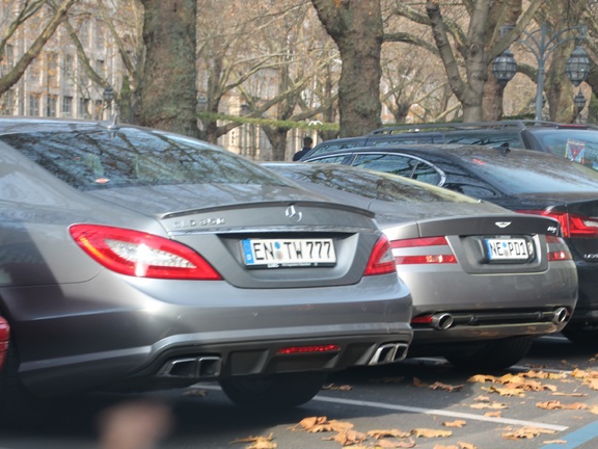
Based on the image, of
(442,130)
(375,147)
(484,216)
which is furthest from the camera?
(442,130)

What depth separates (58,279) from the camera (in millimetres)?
9024

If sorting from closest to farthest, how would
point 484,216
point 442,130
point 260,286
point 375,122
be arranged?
point 260,286
point 484,216
point 442,130
point 375,122

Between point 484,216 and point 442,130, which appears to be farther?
point 442,130

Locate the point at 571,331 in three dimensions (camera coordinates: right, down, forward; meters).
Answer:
(2.14, 0.84, 16.54)

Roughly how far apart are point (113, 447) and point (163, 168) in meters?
1.47

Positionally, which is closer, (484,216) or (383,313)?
(383,313)

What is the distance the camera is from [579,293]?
14109 millimetres

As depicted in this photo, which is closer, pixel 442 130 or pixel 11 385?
pixel 11 385

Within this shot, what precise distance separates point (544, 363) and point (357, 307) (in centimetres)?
533

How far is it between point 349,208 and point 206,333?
1416 millimetres

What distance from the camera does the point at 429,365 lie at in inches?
575

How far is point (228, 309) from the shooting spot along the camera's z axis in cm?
890

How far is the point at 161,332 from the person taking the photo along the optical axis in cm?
874

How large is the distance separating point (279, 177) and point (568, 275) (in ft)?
8.68

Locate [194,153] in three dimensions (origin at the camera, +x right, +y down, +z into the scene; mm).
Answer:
(-539, -368, 10881)

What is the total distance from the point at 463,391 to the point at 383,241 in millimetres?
2496

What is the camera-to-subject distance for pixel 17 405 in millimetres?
9343

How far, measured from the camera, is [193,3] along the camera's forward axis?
974 inches

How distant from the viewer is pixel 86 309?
8930mm

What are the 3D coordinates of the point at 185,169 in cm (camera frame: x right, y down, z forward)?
(-55, -27, 1025)

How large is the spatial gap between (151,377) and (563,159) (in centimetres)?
798

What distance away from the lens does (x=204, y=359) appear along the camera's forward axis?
29.3 feet
